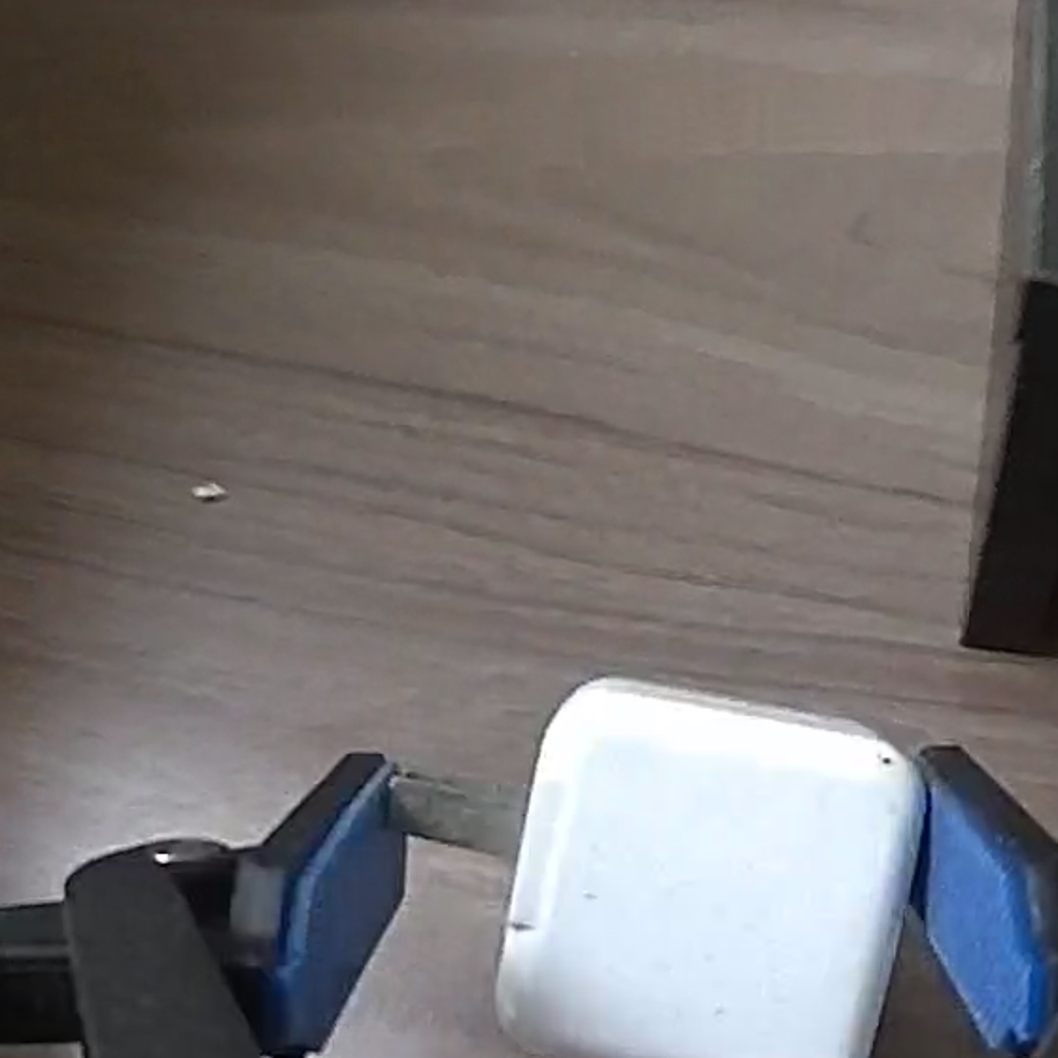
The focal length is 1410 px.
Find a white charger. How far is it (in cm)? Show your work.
Pixel: (715, 856)
Edge pixels: (516, 856), (900, 928)
Span in pixels = sqrt((900 - 516)**2 + (928 - 856)**2) = 391 px
Real span ~ 3.6 cm
Depth = focal length * real span / span in pixels = 1410 * 3.6 / 391 = 13.0 cm
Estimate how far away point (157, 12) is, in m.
0.353
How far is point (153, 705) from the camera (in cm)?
21.1
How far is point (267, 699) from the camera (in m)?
0.211
